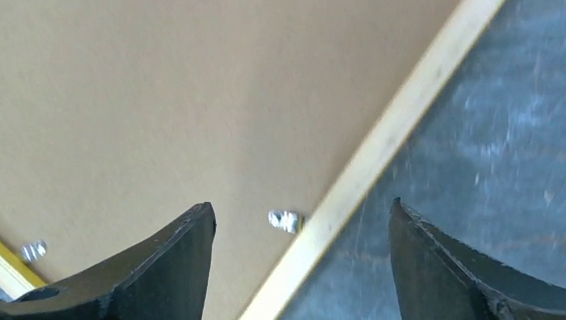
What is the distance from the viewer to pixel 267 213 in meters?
0.233

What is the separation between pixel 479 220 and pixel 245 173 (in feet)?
0.398

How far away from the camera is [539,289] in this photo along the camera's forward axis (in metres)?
0.074

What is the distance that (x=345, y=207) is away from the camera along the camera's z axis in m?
0.218

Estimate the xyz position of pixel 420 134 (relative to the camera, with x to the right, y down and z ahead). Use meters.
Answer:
(0.068, -0.013, 0.214)

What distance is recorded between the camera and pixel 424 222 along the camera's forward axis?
118 millimetres

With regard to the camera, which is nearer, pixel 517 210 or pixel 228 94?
pixel 517 210

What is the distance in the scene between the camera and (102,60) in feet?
0.857

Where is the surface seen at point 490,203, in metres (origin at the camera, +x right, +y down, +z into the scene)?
(0.100, 0.021, 0.205)

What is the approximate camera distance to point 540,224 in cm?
19.9

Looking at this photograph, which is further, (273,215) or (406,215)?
(273,215)

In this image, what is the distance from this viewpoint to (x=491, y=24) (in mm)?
206

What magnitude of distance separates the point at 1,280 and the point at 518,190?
295 mm

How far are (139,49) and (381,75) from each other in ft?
0.454

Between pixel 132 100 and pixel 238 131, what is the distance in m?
0.068

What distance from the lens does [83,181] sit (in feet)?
0.862
